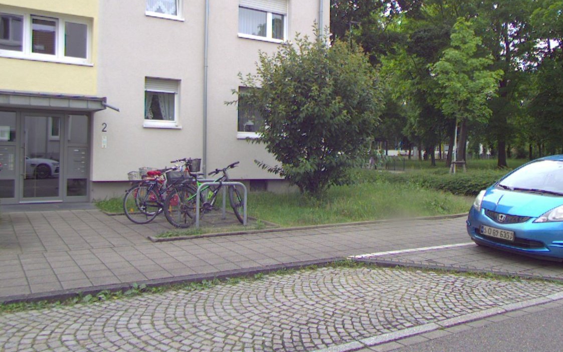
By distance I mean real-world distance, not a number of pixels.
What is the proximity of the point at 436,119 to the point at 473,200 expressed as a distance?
33.2m

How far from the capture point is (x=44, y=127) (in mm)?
13286

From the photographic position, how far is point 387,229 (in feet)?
28.9

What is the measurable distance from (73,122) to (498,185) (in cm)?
1081

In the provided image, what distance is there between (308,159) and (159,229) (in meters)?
4.14

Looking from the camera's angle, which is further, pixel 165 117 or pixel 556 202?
pixel 165 117

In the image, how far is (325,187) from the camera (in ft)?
44.6

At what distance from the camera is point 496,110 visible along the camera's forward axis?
3542 centimetres

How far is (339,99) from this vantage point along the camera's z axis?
10189 mm

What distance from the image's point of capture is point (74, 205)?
10.8 metres

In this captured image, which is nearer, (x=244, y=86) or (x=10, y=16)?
(x=244, y=86)

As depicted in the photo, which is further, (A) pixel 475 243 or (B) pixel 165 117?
(B) pixel 165 117

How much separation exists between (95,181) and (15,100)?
111 inches

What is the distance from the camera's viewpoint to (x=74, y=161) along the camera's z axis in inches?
471

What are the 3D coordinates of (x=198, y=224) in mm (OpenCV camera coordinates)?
(-1392, 782, 8277)

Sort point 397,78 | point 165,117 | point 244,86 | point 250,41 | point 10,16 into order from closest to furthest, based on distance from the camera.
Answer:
point 244,86
point 165,117
point 250,41
point 10,16
point 397,78

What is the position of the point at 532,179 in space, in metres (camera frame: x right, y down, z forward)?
(4.36, 0.05, 8.74)

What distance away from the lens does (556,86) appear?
2725cm

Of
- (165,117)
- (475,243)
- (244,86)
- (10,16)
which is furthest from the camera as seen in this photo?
(10,16)

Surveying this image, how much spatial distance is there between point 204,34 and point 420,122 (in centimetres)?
2707

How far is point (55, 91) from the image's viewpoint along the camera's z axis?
11298mm

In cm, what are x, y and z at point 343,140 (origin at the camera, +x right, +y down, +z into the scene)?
(151, -85, 1205)

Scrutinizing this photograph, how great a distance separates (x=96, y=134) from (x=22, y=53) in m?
2.37
